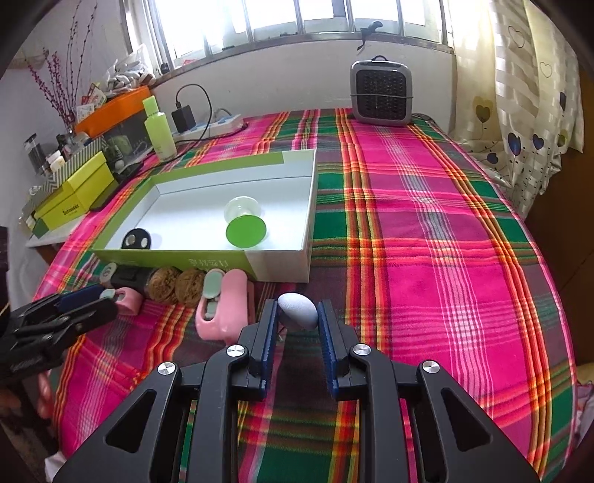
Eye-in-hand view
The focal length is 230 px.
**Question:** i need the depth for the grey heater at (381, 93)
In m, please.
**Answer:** 0.322 m

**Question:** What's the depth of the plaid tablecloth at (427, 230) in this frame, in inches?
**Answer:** 7.0 in

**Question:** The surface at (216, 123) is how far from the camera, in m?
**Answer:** 0.459 m

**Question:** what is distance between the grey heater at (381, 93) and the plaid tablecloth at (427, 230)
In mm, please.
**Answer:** 305 mm

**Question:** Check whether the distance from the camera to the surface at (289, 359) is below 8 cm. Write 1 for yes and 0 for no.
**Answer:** 0

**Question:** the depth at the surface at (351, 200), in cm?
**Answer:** 21.8 cm

